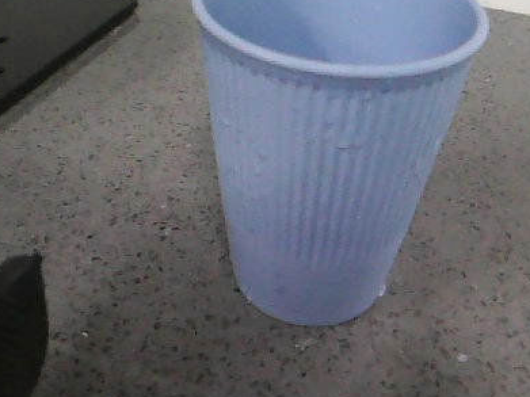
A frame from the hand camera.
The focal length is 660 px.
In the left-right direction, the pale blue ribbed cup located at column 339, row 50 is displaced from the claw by 1.4 centimetres right.
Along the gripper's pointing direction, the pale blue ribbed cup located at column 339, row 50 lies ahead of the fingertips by 11.8 centimetres.
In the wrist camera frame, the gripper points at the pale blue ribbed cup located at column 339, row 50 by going up.
